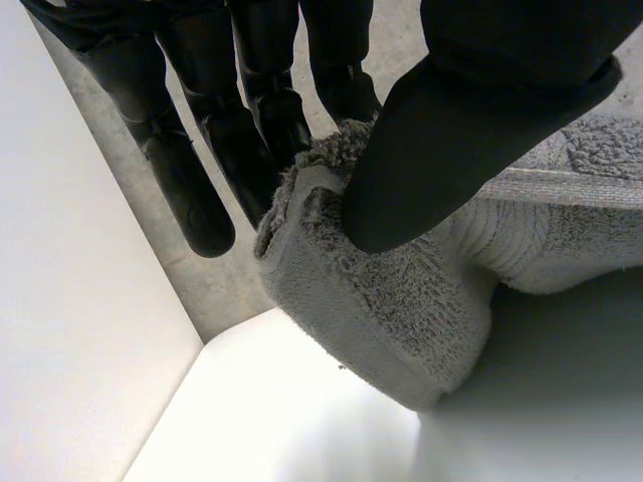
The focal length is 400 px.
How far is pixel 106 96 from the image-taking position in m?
0.594

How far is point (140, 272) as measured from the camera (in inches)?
21.48

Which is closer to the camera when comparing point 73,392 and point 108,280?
point 73,392

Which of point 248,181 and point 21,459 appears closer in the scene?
point 248,181

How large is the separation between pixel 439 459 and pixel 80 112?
0.649 m

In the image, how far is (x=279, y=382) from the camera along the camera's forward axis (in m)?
0.379

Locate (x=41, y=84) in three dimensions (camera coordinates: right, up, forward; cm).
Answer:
(-37.0, 21.1, 51.5)

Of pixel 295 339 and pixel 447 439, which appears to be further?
pixel 295 339

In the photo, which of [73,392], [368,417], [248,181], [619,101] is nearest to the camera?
[248,181]

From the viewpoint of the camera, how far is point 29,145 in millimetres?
438

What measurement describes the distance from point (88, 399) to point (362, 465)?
26.7 cm

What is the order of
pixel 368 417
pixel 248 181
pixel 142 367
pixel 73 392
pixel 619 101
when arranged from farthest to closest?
pixel 619 101, pixel 142 367, pixel 73 392, pixel 368 417, pixel 248 181

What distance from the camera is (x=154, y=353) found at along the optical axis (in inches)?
19.12

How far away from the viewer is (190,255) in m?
0.630

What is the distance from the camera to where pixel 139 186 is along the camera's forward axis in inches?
24.00

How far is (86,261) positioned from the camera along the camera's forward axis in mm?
444

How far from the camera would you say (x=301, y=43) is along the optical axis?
0.583 meters

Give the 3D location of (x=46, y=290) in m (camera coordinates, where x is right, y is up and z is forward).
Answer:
(-0.260, -0.044, 0.368)

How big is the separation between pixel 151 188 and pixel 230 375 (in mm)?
327

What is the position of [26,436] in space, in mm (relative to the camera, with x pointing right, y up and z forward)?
(-216, -141, 286)

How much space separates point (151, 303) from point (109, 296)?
85 millimetres

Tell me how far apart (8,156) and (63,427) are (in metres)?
0.274

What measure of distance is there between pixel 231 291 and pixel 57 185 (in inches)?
11.28
